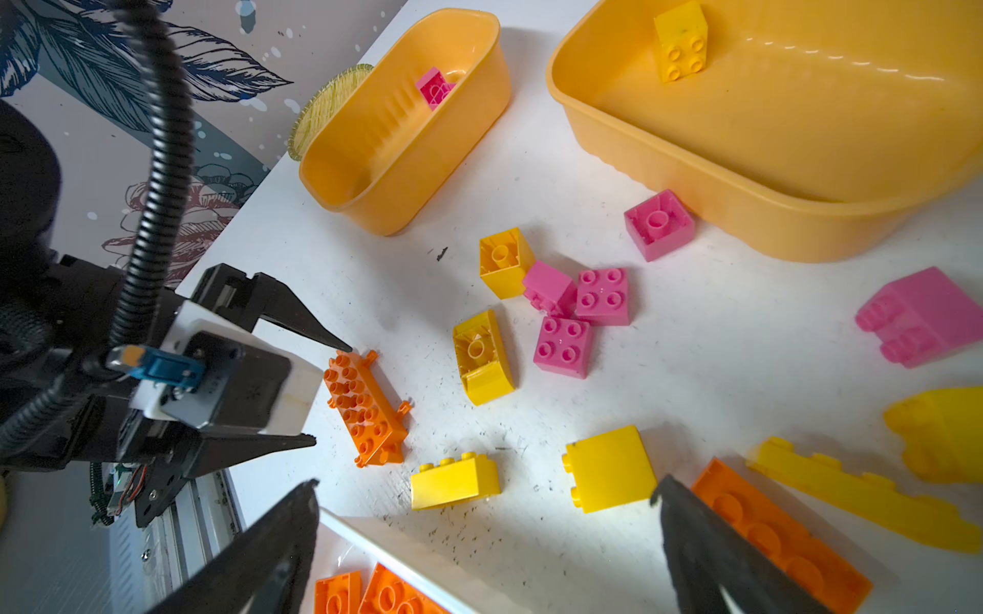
Horizontal direction for moving the yellow-orange plastic tub at (349, 177) to the yellow block at (896, 506)? (left/right) -> right
State whether the fingertips appear to the right or left of the small pink studded plastic cube at (564, 344) in the image. -> left
Starting from the yellow-orange plastic tub at (349, 177), which way in the image do you go to reach the small pink studded plastic cube at (564, 344): up or down? -> down
Does moving the small pink studded plastic cube at (564, 344) to where the yellow block at (896, 506) is mean moving it farther from the camera or closer to the camera? -> closer
The yellow-orange plastic tub at (349, 177) is fixed in place. Closer to the camera or farther from it: which way does the small pink studded plastic cube at (564, 344) have to go to reach it? -> farther
